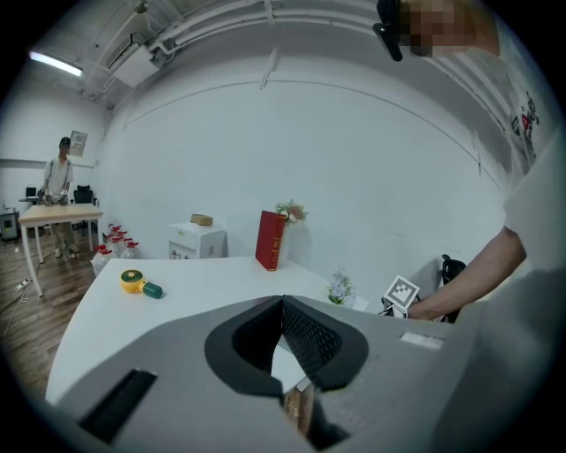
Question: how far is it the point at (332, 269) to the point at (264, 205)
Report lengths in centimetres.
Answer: 66 centimeters

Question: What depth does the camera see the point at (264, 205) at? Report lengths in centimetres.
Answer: 93 centimeters

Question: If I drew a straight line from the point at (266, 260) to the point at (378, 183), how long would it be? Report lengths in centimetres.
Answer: 90 centimeters

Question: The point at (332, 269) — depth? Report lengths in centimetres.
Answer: 91 centimeters

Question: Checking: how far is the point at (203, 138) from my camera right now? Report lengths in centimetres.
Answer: 94 centimeters

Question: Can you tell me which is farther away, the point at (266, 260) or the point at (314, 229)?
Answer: The point at (314, 229)

